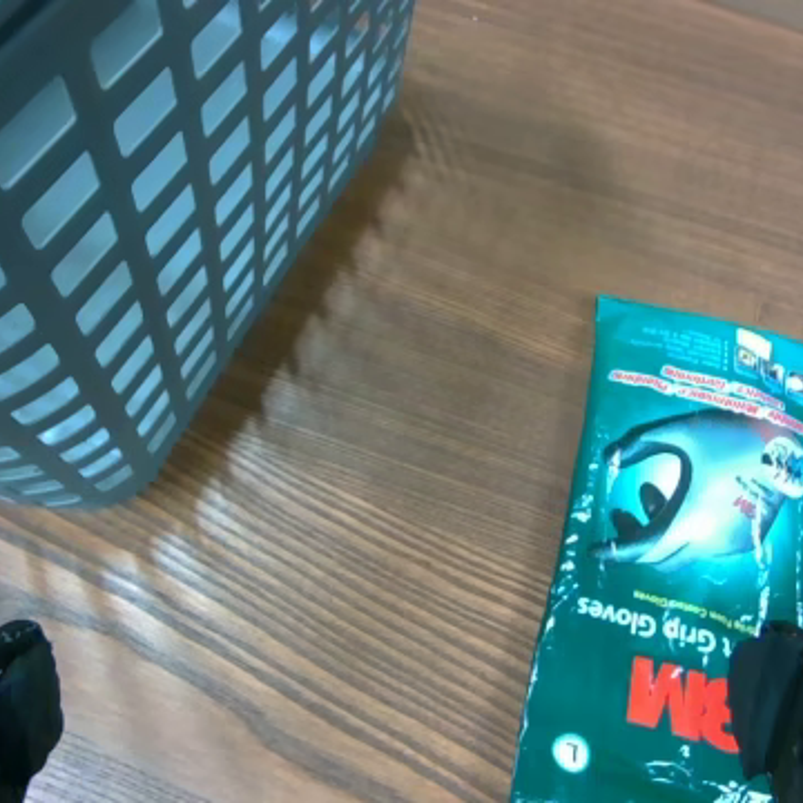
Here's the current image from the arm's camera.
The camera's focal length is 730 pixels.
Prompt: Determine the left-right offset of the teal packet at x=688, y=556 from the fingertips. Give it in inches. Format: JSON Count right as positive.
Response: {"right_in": 5.5}

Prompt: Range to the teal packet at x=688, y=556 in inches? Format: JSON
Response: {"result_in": 14.0}

